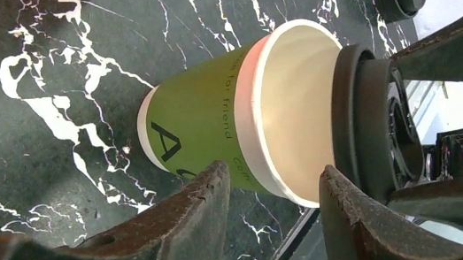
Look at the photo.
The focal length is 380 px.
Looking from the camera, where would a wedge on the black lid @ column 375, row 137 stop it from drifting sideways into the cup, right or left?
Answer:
Left.
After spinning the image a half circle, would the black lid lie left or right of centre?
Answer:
Left.
